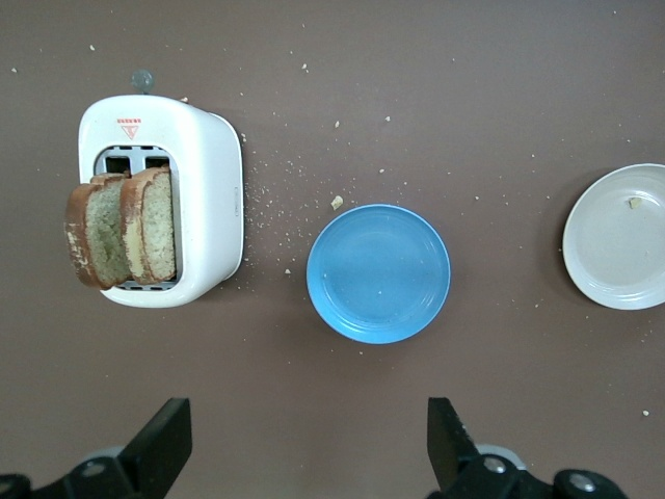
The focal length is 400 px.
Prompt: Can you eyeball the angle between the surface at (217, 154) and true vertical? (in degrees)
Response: 1°

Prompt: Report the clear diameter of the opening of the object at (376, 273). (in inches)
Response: 7.3 inches

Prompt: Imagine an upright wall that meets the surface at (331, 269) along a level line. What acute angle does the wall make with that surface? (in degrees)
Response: 82°

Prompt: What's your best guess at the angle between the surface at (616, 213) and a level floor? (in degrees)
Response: 1°

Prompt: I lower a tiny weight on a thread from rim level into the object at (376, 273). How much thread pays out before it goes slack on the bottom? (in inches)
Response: 0.7 inches

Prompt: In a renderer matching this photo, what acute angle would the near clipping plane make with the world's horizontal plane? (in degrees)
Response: 10°

